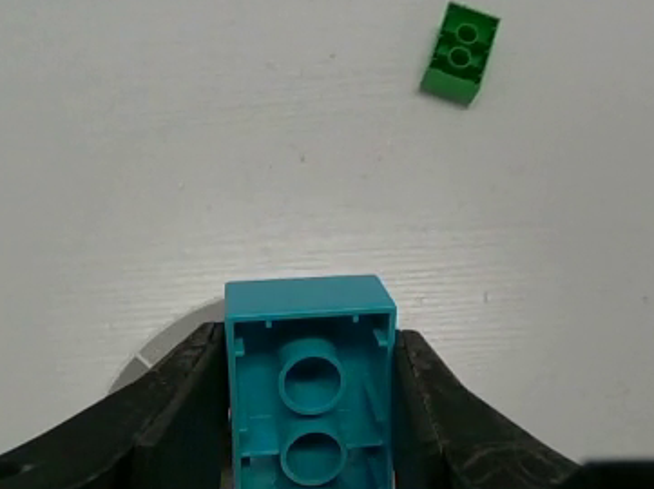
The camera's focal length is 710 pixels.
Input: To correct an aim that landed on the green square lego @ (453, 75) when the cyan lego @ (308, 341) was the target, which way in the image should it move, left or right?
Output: Left.
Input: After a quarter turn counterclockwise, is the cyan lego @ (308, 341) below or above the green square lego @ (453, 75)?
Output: Below.
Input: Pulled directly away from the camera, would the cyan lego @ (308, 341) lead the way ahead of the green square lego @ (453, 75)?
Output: No.
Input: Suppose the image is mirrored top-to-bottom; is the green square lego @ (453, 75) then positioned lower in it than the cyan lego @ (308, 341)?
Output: Yes.
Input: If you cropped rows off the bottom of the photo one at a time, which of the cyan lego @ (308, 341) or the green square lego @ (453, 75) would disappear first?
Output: The cyan lego.
